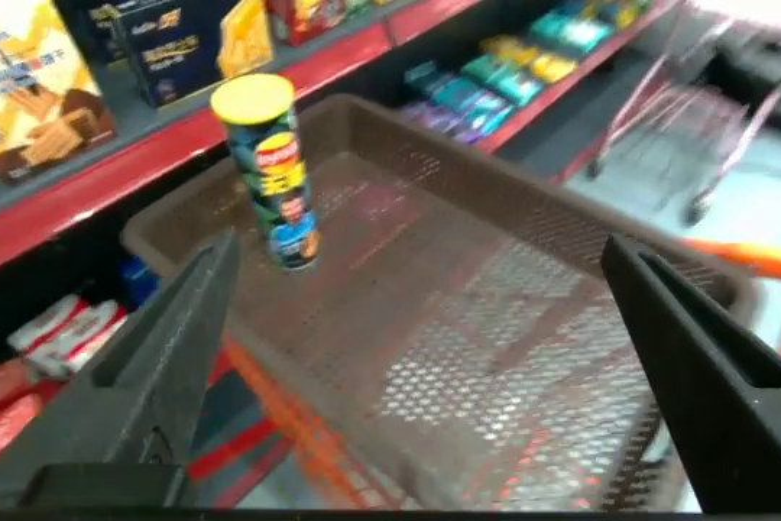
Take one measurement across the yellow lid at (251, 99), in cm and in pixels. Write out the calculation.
Real size ≈ 7.1 cm
Edge pixels: (211, 99), (292, 99)
Size in pixels = 292 - 211 = 81 px
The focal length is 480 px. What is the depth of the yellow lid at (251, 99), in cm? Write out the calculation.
Depth = focal length × real size / size in pixels = 480 × 7.1 / 81 = 42.1 cm
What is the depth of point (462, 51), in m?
1.25
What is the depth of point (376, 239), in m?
0.57
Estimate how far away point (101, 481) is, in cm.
6.1
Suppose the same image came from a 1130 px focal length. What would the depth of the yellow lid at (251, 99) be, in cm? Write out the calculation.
Depth = focal length × real size / size in pixels = 1130 × 7.1 / 81 = 99.0 cm
